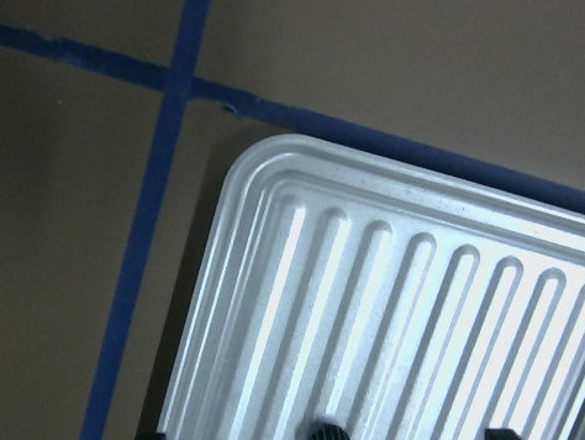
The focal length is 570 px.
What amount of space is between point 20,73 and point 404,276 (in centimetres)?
18.0

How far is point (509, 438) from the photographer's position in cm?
13.5

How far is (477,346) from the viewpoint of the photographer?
25.8 cm

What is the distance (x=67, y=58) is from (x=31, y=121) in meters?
0.030

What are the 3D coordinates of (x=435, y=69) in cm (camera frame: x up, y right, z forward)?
(6.1, 5.8, 23.8)

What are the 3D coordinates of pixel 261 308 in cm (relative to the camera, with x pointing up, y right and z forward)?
(-3.9, -1.4, 25.1)

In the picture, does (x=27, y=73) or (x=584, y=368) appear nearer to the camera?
(x=27, y=73)

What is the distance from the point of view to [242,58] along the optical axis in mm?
234

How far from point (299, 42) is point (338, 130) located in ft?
0.126

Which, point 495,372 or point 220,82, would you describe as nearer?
point 220,82

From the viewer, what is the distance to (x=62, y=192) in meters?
0.240

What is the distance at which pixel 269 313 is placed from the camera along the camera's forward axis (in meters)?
0.251

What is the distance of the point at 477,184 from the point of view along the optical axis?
23.8cm

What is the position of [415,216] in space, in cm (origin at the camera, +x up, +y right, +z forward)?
(0.1, 5.2, 24.7)

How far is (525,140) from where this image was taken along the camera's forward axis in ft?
0.802

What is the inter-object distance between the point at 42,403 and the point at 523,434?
222 millimetres

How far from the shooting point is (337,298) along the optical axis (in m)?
0.251

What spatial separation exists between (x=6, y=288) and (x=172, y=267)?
7.3 centimetres

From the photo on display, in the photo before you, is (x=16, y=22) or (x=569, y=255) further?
(x=569, y=255)

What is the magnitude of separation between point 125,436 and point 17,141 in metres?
0.139

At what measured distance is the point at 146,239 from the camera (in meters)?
0.245
